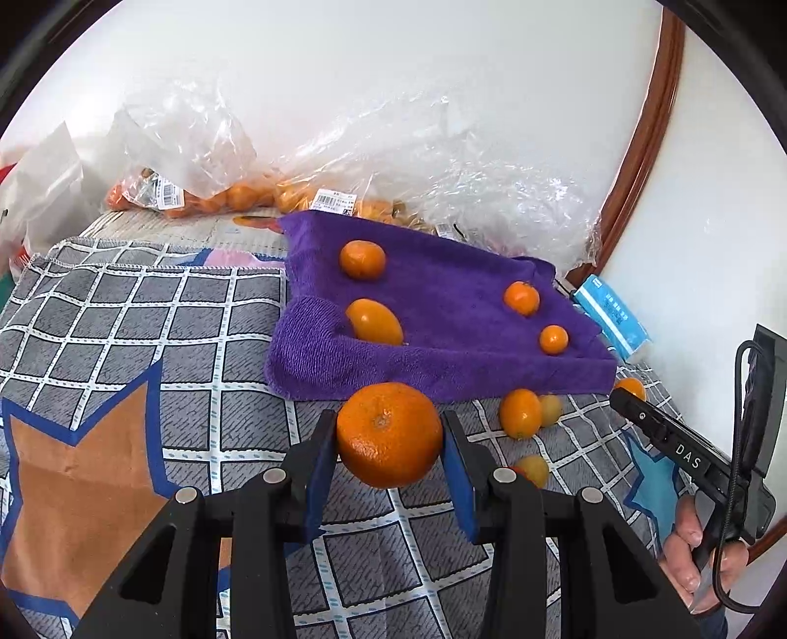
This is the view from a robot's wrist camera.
Question: Tell me how wide the large orange near [389, 429] is.
Answer: approximately 38 mm

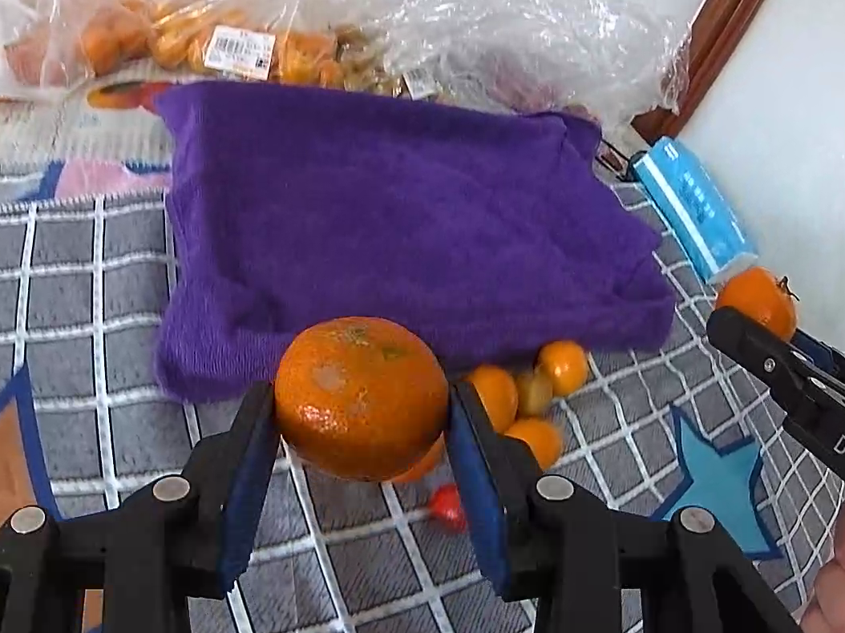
Question: Tell me how wide the big orange near [362, 391] is.
Answer: approximately 39 mm

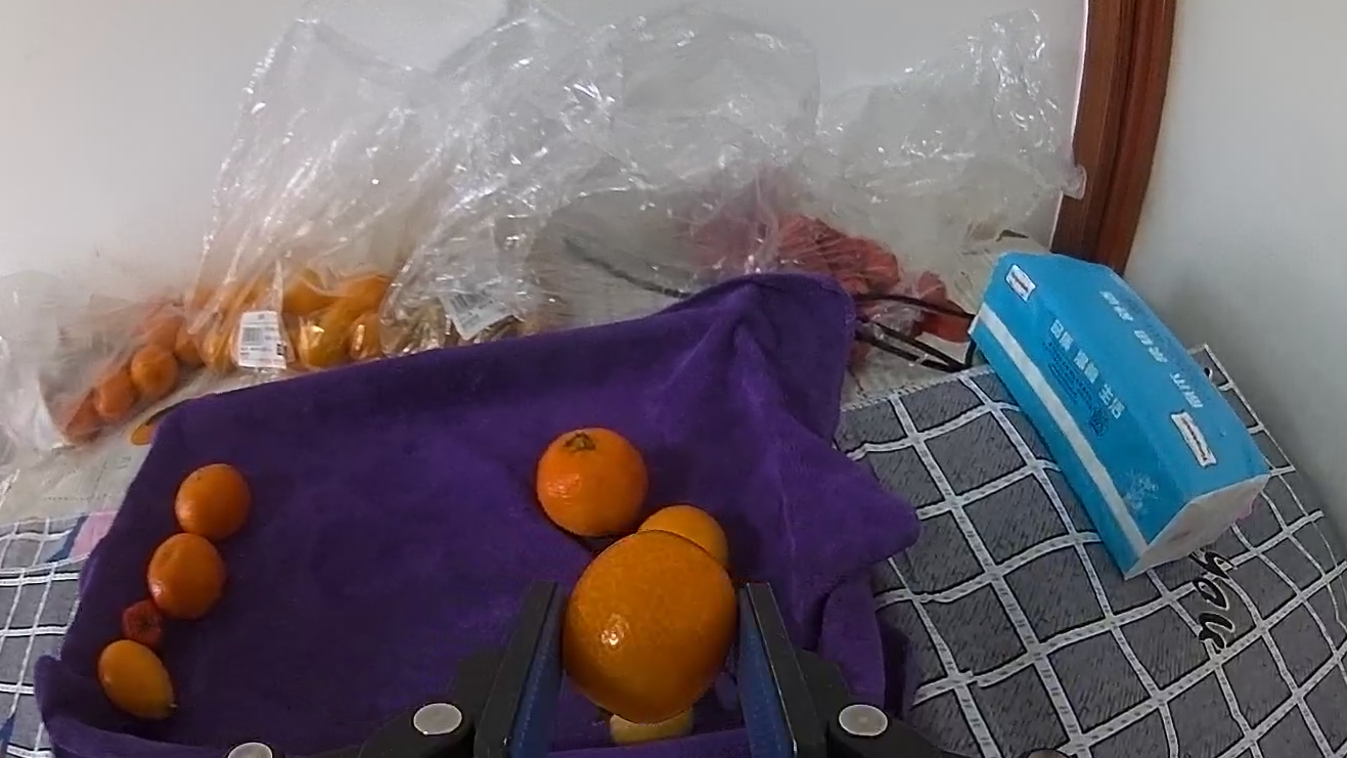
Question: Tell me how wide the orange near [652, 605] is.
Answer: approximately 29 mm

